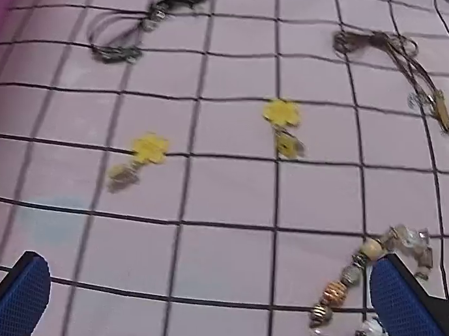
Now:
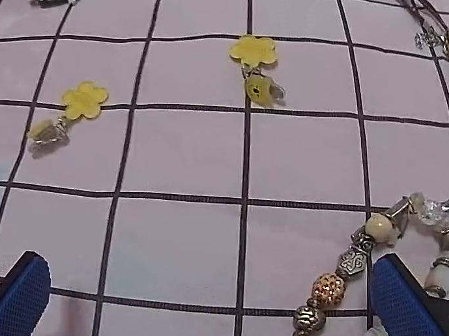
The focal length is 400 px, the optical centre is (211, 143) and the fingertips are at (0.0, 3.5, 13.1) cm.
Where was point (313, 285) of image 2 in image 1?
[324, 289]
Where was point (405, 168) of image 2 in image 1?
[394, 205]
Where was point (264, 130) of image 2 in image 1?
[289, 176]
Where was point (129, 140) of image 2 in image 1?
[188, 182]
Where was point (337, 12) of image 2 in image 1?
[347, 78]
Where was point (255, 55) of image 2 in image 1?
[282, 116]
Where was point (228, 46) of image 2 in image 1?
[261, 108]
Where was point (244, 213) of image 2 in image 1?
[275, 237]
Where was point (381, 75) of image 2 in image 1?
[379, 132]
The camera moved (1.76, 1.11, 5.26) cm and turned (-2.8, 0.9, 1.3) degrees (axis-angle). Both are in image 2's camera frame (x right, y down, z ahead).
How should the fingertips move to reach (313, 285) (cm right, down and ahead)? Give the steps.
In image 1: (324, 289)
Lens distortion: too large to triangulate
Depth by eye ≈ 12.6 cm
Right of the camera ≈ 3.4 cm
Down from the camera ≈ 4.8 cm
Offset = (right, down, depth) − fingertips = (3.4, 4.8, 12.6) − (0.0, 3.5, 13.1) = (3.4, 1.3, -0.5) cm
Is that point where the fingertips would close? maybe
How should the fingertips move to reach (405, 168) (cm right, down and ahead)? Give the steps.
In image 1: (394, 205)
Lens distortion: too large to triangulate
Depth by eye ≈ 14.8 cm
Right of the camera ≈ 7.8 cm
Down from the camera ≈ 1.0 cm
Offset = (right, down, depth) − fingertips = (7.8, 1.0, 14.8) − (0.0, 3.5, 13.1) = (7.8, -2.5, 1.7) cm
Is that point where the fingertips would close? no
